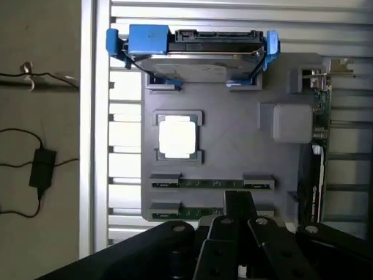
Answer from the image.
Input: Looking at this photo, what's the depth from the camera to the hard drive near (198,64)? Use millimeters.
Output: Close to 221 mm.
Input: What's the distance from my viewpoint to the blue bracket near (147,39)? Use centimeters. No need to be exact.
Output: That's 19 cm.
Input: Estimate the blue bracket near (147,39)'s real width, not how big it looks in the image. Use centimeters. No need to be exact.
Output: My estimate is 3 cm.
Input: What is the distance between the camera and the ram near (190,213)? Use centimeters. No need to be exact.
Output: Depth: 35 cm.
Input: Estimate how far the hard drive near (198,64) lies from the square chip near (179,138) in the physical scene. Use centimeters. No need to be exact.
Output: Approximately 14 cm.
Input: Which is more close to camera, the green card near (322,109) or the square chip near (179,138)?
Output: It's the green card.
